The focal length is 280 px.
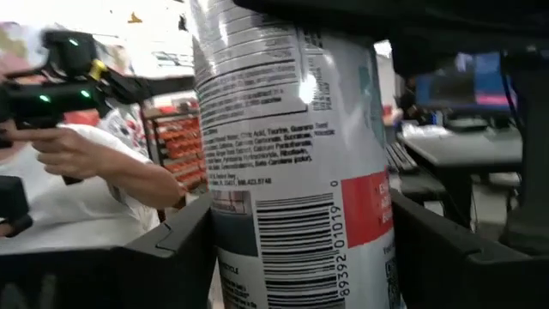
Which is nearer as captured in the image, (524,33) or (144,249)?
(144,249)

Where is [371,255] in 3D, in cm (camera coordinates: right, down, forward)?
(2.5, 2.6, 7.4)

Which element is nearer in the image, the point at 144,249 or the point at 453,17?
the point at 144,249

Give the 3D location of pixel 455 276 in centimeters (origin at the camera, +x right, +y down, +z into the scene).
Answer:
(4.2, 2.8, 6.4)

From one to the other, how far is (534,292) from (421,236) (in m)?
0.030

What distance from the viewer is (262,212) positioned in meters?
0.071

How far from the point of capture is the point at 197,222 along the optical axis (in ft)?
0.250

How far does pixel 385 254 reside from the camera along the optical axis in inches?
3.03

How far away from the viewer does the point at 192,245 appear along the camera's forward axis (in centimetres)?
7.1

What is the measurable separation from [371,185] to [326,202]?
1.4cm

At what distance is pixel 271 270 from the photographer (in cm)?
7.1

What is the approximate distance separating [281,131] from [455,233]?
51mm

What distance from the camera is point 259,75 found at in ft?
0.232

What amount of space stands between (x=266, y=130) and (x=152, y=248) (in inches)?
1.49

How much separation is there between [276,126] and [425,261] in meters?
0.055

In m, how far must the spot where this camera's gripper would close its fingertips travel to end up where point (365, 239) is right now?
0.038

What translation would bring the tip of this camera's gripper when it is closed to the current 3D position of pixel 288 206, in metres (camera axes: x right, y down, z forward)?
(-0.008, -0.006, -0.039)

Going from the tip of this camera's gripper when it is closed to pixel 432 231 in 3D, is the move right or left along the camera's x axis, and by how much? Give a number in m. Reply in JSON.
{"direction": "right", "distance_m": 0.030}

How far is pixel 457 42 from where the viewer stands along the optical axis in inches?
3.40

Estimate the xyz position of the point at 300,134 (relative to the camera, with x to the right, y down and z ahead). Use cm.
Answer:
(0.6, -0.6, 7.0)

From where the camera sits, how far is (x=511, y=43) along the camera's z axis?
8.9 cm

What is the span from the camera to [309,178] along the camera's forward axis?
7.0 cm

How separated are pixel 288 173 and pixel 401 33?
5.4 centimetres
